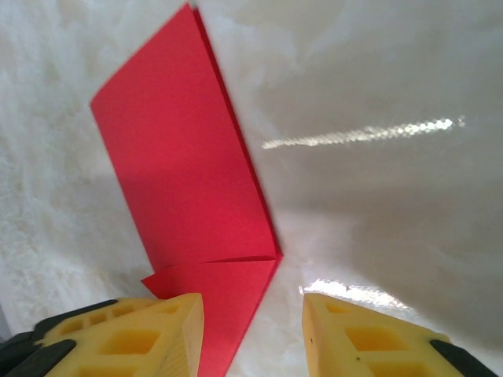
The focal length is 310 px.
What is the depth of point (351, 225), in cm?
9.8
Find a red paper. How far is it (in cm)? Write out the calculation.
Pixel: (165, 117)
Opposite edges: (144, 46), (237, 348)
Size in the image = sqrt((237 - 144)**2 + (348 - 46)**2) = 316 px
True size ~ 14.5 cm
Depth = focal length * true size / size in the image = 310 * 14.5 / 316 = 14.2 cm
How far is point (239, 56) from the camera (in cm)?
10.6
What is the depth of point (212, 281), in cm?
14.7
